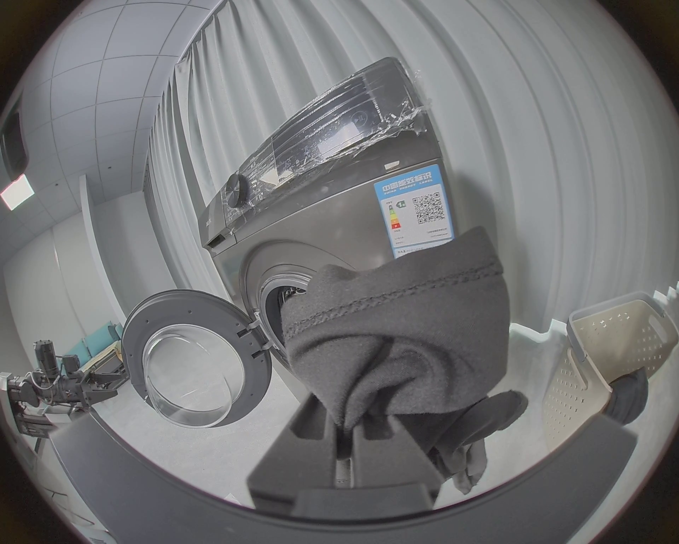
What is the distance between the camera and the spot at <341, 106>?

15.3 cm

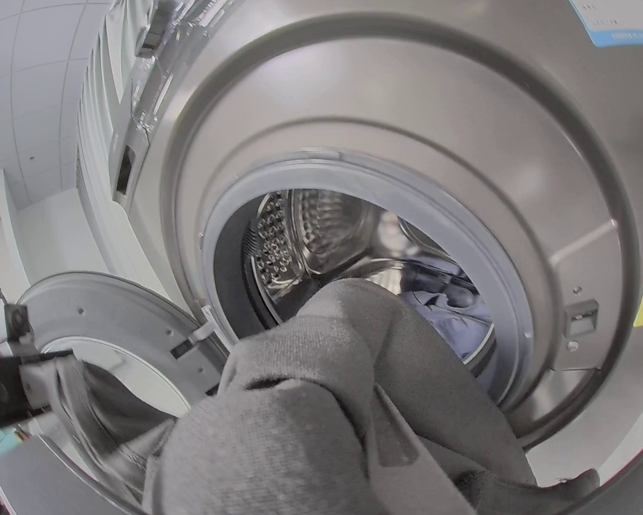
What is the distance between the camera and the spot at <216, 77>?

12.1 cm

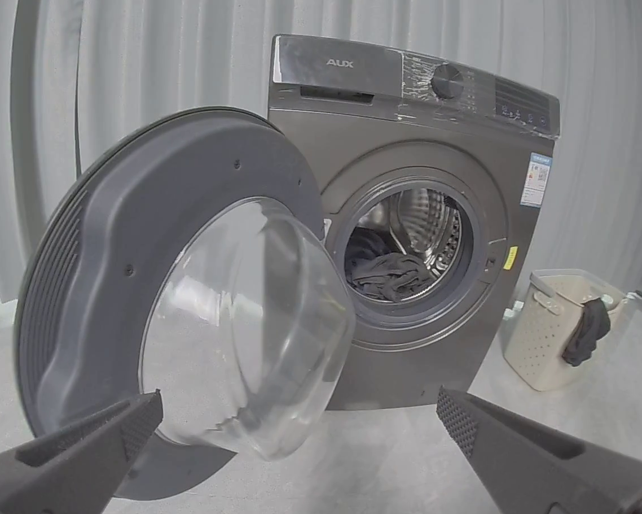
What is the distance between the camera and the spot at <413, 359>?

68.0 cm

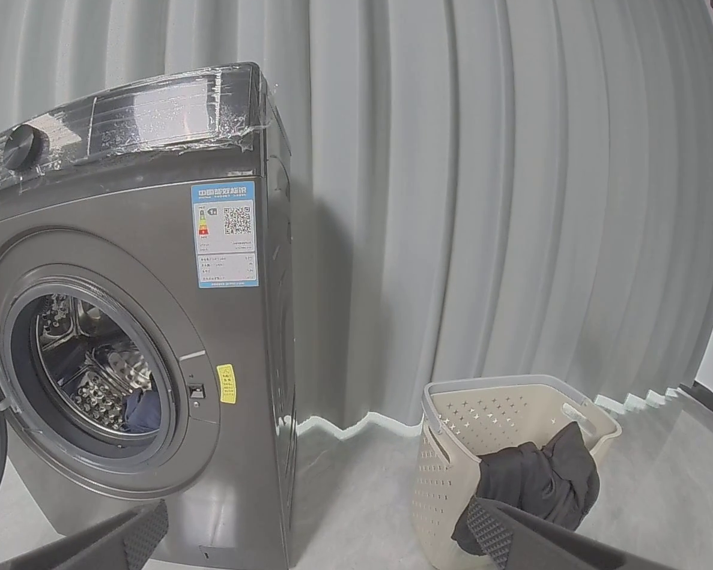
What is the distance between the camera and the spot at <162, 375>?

33.0 cm

